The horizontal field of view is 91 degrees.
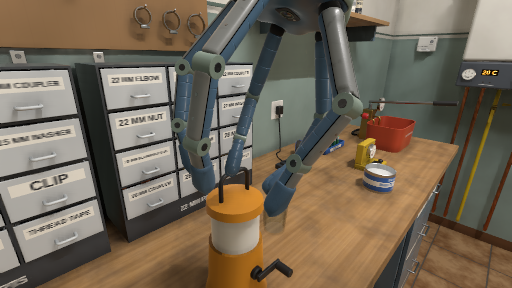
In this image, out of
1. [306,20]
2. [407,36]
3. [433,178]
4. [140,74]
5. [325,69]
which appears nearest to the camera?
[306,20]

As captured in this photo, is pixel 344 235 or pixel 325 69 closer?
pixel 325 69

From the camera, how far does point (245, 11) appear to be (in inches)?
5.86

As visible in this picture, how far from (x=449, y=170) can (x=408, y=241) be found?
1.178 m

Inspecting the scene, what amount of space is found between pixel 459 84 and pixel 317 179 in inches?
51.43

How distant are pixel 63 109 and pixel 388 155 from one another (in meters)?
1.231

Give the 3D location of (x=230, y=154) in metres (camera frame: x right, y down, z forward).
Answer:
(-0.025, 0.010, 0.253)

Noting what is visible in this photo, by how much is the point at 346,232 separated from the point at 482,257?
5.997 ft

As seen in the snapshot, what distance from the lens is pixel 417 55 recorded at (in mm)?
1950

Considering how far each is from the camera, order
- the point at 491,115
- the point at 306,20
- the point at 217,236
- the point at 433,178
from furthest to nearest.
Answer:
1. the point at 491,115
2. the point at 433,178
3. the point at 217,236
4. the point at 306,20

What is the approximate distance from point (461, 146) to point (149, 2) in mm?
2218

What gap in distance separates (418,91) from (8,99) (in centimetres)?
233.8

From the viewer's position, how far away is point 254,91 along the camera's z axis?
0.866 ft

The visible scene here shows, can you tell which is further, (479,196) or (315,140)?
(479,196)

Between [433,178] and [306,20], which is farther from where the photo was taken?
[433,178]

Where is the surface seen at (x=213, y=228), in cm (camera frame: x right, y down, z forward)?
(-7.3, 14.6, 43.8)

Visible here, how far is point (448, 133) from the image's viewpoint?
75.86 inches

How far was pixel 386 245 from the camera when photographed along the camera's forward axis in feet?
2.065

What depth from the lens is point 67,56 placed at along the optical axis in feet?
1.933

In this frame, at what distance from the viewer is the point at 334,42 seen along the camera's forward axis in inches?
6.22

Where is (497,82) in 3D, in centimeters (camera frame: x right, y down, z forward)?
(138.9, -35.4, 146.0)

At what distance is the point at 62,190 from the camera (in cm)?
49.4

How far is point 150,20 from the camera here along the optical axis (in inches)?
26.16
